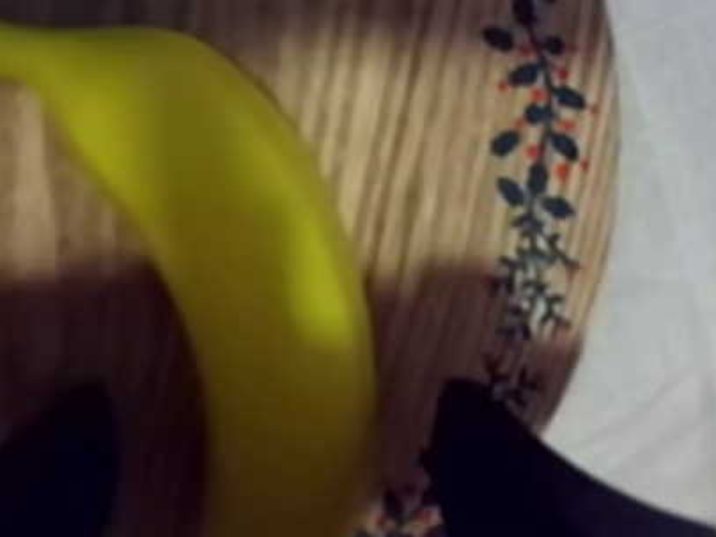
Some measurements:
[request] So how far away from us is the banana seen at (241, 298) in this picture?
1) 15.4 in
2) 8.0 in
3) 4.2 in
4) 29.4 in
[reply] 3
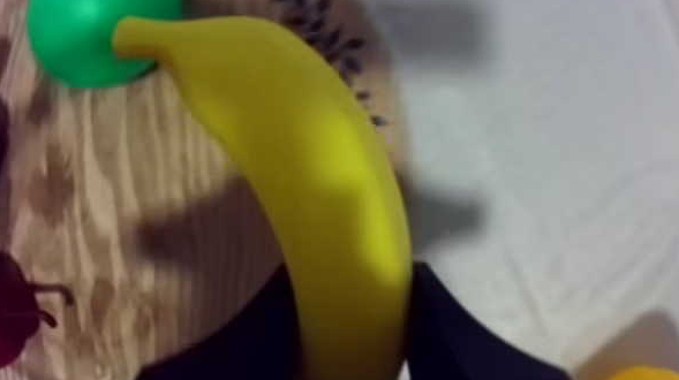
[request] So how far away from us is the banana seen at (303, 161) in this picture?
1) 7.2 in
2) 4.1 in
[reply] 2
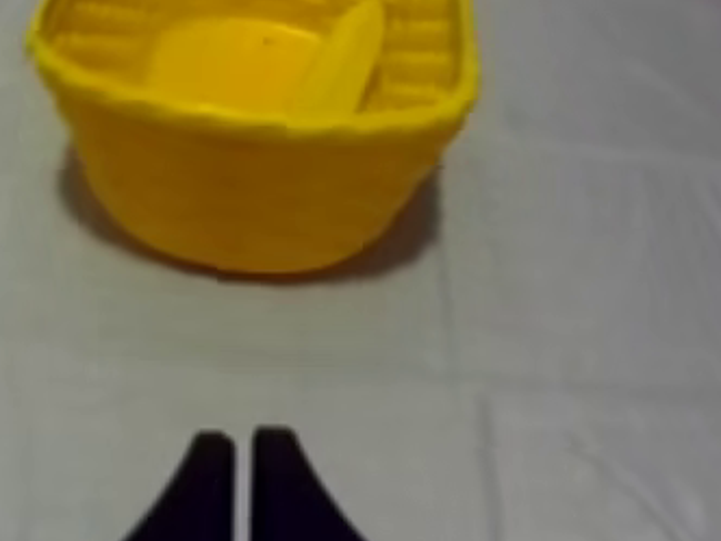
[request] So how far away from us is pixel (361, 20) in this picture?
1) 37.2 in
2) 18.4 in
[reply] 2
